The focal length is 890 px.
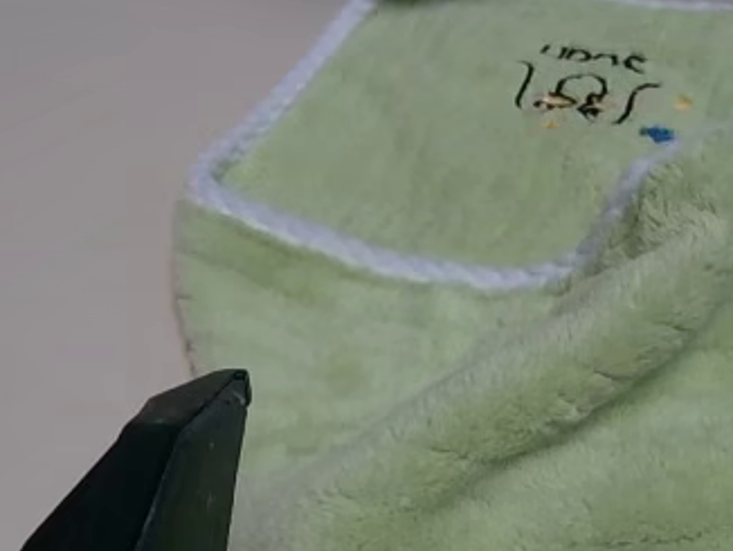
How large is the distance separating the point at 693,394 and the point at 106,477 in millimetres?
156

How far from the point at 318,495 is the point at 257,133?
0.555 ft

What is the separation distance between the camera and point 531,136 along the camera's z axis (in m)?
0.313

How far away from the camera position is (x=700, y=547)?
0.625 feet

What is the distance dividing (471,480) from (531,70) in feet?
0.643

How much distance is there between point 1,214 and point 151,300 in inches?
3.13

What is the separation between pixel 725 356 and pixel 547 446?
0.053 m

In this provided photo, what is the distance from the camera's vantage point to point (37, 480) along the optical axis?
9.44 inches

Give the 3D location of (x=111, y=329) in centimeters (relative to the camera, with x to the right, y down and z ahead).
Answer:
(-7.7, 1.7, 27.3)

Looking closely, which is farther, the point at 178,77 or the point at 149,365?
the point at 178,77

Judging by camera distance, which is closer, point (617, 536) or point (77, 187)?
point (617, 536)

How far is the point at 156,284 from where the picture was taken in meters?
0.283

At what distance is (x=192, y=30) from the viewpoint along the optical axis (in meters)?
0.385

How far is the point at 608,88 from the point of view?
1.073 ft

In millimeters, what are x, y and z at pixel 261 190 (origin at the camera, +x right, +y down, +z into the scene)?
(-35, -29, 305)

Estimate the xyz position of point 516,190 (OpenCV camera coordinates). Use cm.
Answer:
(5.0, -2.8, 29.5)

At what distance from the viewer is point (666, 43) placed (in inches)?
13.48

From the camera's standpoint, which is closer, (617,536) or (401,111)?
(617,536)

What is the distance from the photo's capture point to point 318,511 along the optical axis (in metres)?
0.189

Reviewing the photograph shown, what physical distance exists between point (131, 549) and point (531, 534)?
5.05 inches

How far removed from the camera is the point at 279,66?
1.171ft
